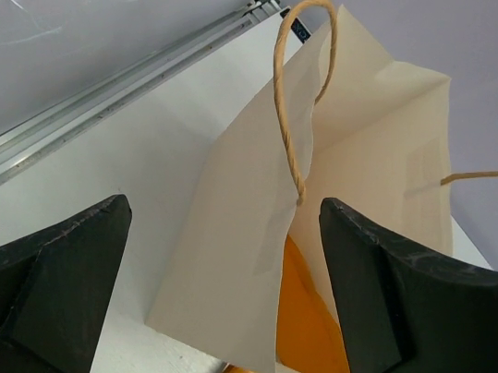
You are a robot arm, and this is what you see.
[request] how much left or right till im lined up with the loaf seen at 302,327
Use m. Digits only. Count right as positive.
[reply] 0.060
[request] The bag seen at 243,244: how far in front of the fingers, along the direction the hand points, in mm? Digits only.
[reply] 41
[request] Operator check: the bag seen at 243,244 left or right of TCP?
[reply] right
